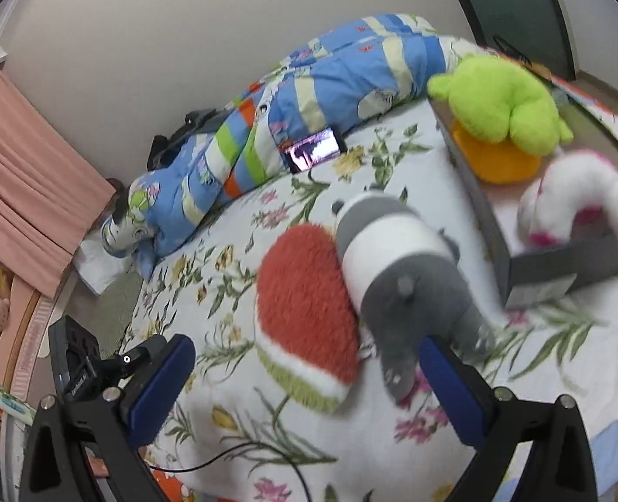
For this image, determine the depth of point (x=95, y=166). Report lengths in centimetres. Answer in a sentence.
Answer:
From where the picture was taken, point (x=95, y=166) is about 122.9 cm away.
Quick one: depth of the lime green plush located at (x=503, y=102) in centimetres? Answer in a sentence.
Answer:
The camera sees the lime green plush located at (x=503, y=102) at a depth of 14.8 cm.
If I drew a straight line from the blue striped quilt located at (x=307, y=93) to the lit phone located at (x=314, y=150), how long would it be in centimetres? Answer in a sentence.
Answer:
The distance from the blue striped quilt located at (x=307, y=93) to the lit phone located at (x=314, y=150) is 14.8 cm.
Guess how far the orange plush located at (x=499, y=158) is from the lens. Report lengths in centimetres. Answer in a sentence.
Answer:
The orange plush located at (x=499, y=158) lies at roughly 18.5 cm from the camera.
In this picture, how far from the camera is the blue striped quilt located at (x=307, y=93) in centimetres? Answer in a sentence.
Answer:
The photo places the blue striped quilt located at (x=307, y=93) at a depth of 57.0 cm.
